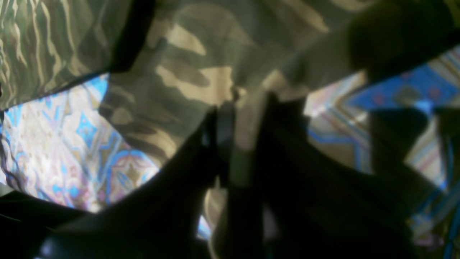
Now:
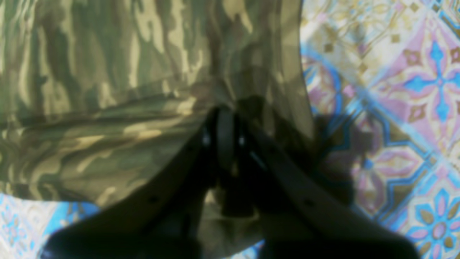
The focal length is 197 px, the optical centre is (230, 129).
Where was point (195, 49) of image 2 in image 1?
out of view
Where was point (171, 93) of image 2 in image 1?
out of view
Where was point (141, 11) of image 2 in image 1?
out of view
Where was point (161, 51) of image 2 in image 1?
out of view
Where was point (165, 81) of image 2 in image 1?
out of view
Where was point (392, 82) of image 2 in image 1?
out of view
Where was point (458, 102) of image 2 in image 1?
out of view
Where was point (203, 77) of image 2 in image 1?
out of view
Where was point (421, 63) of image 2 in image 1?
out of view
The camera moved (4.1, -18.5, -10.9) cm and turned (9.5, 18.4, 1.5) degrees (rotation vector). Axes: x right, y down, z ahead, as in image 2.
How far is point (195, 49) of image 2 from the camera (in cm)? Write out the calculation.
Match in image 1: out of view, so can't triangulate
Depth by eye ≈ 18.0 cm
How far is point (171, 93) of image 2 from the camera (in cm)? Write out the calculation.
Match in image 1: out of view, so can't triangulate
Depth by eye ≈ 18.8 cm
